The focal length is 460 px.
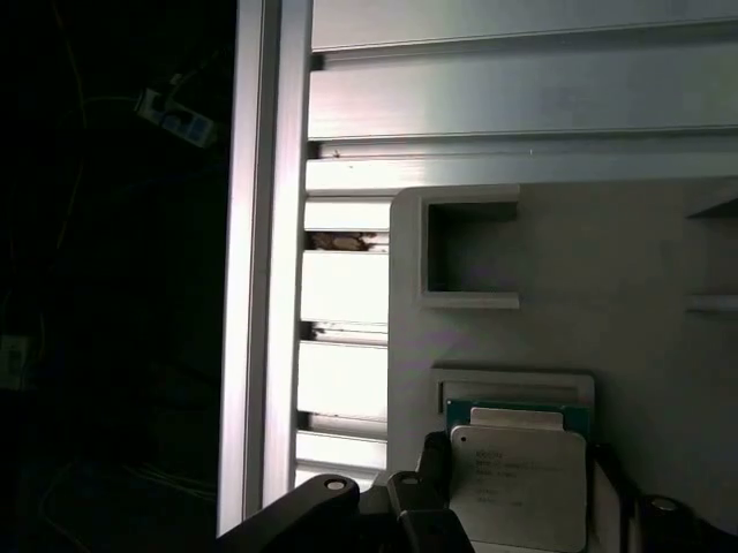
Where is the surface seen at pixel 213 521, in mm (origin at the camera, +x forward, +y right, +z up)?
(1007, -340, -525)

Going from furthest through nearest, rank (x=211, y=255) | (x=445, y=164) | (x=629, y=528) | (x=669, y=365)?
1. (x=211, y=255)
2. (x=445, y=164)
3. (x=669, y=365)
4. (x=629, y=528)

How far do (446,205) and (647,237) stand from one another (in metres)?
0.07

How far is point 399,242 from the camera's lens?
18.3 centimetres

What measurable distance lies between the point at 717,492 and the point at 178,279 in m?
1.04

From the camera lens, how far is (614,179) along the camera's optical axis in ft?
0.56

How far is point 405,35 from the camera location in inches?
7.47

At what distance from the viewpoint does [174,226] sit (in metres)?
1.04

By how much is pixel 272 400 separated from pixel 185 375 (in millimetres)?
920

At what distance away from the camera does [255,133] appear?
0.661 ft

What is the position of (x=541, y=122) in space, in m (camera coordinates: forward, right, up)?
(0.177, 0.068, 0.063)

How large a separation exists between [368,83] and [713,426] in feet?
0.60

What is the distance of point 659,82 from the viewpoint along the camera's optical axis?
16.8 cm

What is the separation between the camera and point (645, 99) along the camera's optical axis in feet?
0.55

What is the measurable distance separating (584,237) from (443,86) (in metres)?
0.08

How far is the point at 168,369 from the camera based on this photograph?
1037mm

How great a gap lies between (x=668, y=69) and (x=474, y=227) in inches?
3.58

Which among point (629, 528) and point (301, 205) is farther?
point (301, 205)

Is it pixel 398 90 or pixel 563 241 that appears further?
pixel 398 90

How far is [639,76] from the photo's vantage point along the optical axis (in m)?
0.17

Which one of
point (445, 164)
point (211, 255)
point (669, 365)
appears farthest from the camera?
point (211, 255)

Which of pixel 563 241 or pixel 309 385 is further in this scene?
pixel 309 385

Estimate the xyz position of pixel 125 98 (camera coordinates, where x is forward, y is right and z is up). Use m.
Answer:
(1.072, -0.572, 0.443)
